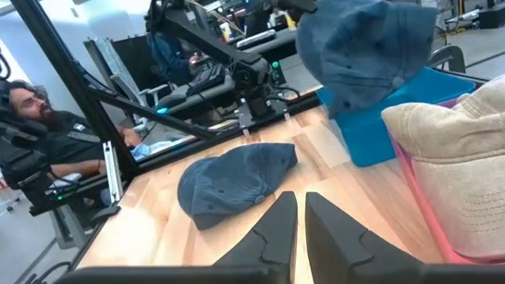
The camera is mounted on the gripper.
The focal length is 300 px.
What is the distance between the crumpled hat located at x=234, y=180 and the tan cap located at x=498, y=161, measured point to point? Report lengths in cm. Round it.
It comes to 35 cm.
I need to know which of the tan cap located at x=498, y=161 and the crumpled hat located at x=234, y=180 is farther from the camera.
The crumpled hat.
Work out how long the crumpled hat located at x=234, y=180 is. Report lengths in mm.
About 205 mm.
